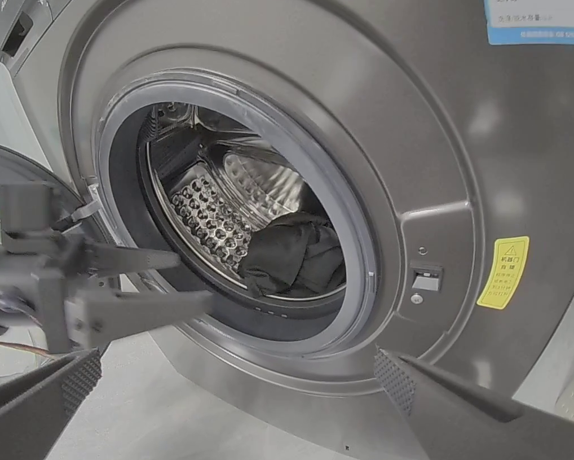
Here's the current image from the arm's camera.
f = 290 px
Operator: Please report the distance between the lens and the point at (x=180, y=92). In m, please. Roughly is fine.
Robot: 0.18 metres
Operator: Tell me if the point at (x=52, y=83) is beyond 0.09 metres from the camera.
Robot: yes
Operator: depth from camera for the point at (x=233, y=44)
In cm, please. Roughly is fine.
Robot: 15 centimetres
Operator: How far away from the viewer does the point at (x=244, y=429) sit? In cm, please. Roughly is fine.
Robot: 54 centimetres
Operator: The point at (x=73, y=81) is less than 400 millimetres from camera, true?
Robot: yes
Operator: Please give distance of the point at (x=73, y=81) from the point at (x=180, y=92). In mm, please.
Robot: 161 millimetres
